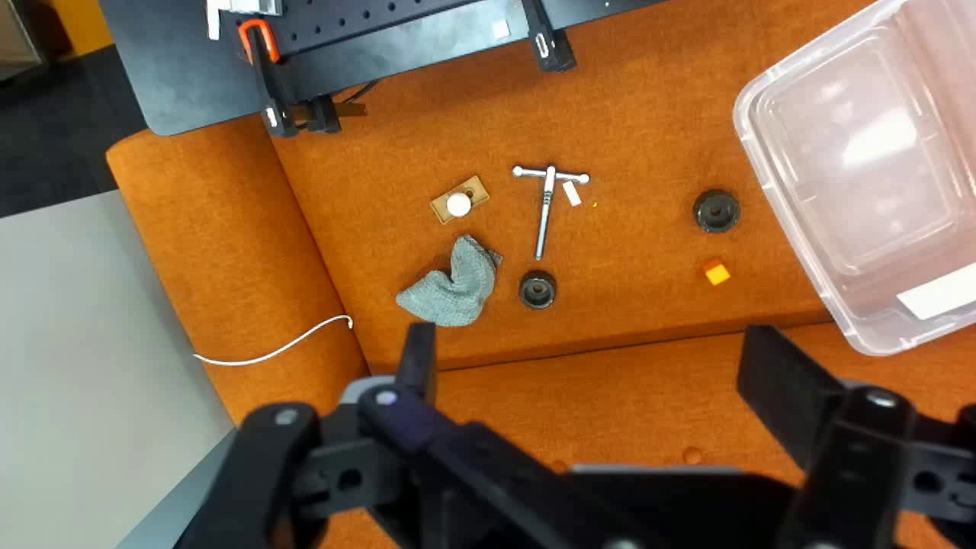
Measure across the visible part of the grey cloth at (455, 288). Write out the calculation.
Real size ≈ 9.8 cm
Edge pixels: (438, 270), (479, 315)
Size in pixels = √((479 − 438)² + (315 − 270)²) = 61 px
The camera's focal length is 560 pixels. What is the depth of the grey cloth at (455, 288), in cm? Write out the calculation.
Depth = focal length × real size / size in pixels = 560 × 9.8 / 61 = 90.0 cm
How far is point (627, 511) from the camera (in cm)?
8.7
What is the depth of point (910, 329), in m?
0.747
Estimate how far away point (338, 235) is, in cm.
93.6
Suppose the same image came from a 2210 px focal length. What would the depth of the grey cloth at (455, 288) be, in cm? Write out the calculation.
Depth = focal length × real size / size in pixels = 2210 × 9.8 / 61 = 355.0 cm
